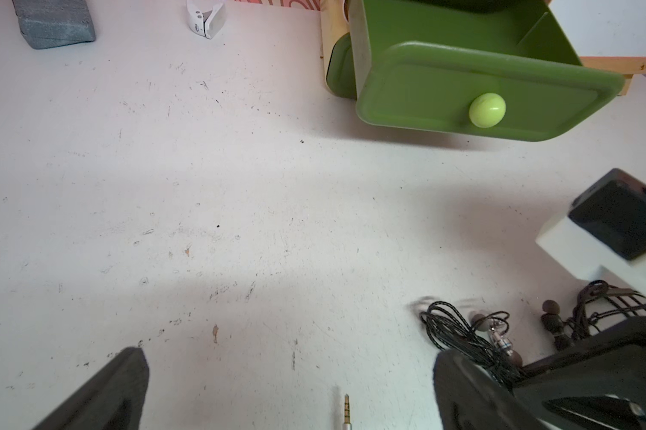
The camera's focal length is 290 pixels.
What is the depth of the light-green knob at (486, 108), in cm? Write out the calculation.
Physical span: about 2.4 cm
Opposite edges: (480, 95), (494, 125)
Span in the image = sqrt((494 - 480)^2 + (125 - 95)^2) = 33 px
Distance = focal length * physical span / span in the image = 290 * 2.4 / 33 = 21.1 cm
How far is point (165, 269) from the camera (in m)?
0.21
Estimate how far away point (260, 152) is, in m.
0.29
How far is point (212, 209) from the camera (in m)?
0.25
